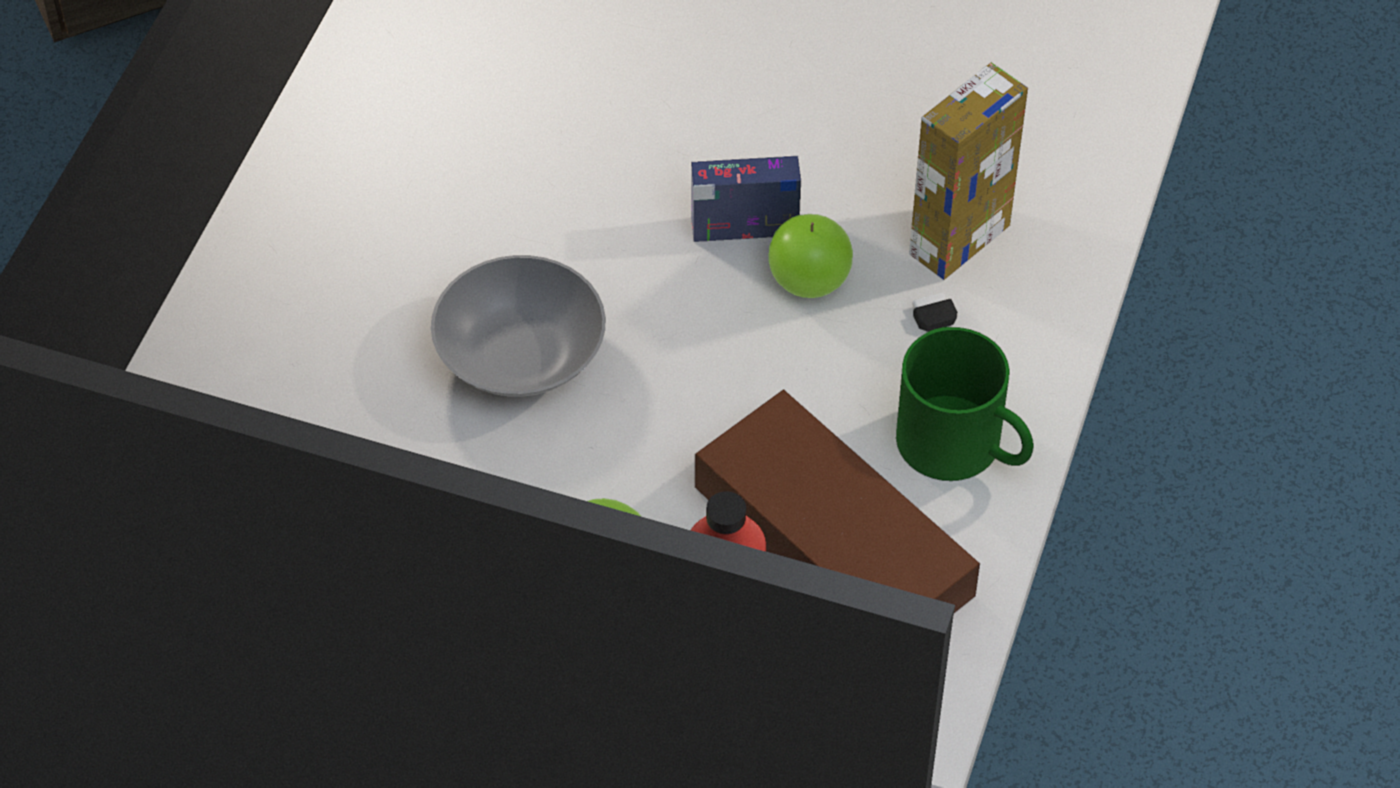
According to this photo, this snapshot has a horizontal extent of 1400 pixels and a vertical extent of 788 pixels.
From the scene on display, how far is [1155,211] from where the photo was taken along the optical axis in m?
3.691

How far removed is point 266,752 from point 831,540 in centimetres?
49.7

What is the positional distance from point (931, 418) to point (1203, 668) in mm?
1047

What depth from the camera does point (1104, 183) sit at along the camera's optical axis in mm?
2619

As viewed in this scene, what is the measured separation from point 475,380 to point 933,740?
79.2cm

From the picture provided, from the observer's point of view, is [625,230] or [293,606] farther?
[625,230]

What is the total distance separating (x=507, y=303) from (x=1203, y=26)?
0.708 m

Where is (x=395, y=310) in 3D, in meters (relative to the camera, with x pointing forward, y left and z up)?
(2.536, 0.260, 0.071)

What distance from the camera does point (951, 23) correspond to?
8.963 feet

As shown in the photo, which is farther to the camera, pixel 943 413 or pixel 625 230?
pixel 625 230

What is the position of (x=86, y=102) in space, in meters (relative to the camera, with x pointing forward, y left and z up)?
(3.799, 0.784, 0.373)

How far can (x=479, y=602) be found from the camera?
5.976 ft

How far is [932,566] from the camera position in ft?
7.621

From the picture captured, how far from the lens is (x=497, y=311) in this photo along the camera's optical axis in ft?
8.289

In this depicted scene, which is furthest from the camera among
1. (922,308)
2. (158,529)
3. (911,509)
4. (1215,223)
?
(1215,223)

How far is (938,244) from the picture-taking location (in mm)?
2525

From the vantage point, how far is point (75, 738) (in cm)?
217.8
